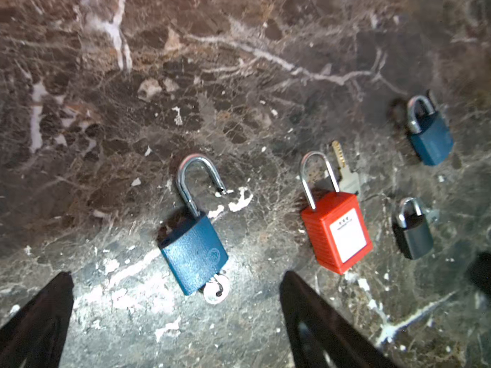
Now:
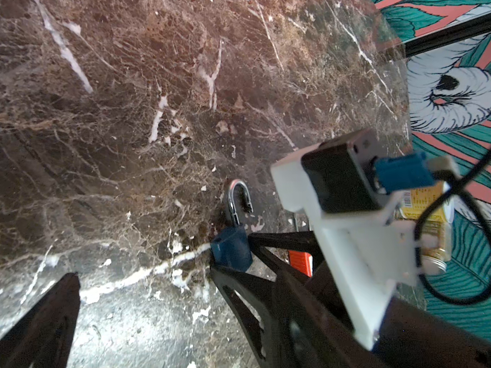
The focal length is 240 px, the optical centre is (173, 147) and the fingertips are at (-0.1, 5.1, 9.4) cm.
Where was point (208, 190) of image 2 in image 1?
[144, 182]
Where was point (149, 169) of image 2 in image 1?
[41, 186]
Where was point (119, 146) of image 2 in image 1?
out of view
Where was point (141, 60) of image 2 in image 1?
out of view
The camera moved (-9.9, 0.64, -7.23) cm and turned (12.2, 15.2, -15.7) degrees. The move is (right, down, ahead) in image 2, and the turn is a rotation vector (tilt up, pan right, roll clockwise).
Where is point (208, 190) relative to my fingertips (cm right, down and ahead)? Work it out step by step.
Same point in image 1: (144, 182)
Lens distortion: small
Without the rotation = (144, 182) rotated by (-12.2, -15.2, 15.7) degrees = (55, 221)
Disparity in x = 55 - 208 = -153 px
Pixels from centre = 55 - 173 = -118 px
Depth = (focal length * move right - pixels from centre * move ahead) / disparity = (240 * (-9.9) - (-118) * (-7.23)) / (-153) = (-2376 - 853.14) / (-153) = -3229.14 / (-153) = 21.1 cm
Right of the camera: about 3.0 cm
Down from the camera: about 3.5 cm
From the fingertips = (right, down, depth) - fingertips = (3.0, 3.5, 21.1) - (-0.1, 5.1, 9.4) = (3.1, -1.6, 11.7) cm
Is that point where the fingertips would close? no
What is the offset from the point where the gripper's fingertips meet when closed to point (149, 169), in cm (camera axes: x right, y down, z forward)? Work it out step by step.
Same point in image 1: (41, 186)
Lens distortion: small
Without the rotation = (41, 186) rotated by (-12.2, -15.2, 15.7) degrees = (-84, 197)
Disparity in x = -84 - 149 = -233 px
Pixels from centre = -84 - 173 = -257 px
Depth = (focal length * move right - pixels from centre * move ahead) / disparity = (240 * (-9.9) - (-257) * (-7.23)) / (-233) = (-2376 - 1858.11) / (-233) = -4234.11 / (-233) = 18.2 cm
Right of the camera: about -1.9 cm
Down from the camera: about 1.5 cm
From the fingertips = (right, down, depth) - fingertips = (-1.9, 1.5, 18.2) - (-0.1, 5.1, 9.4) = (-1.8, -3.6, 8.8) cm
Is that point where the fingertips would close? no
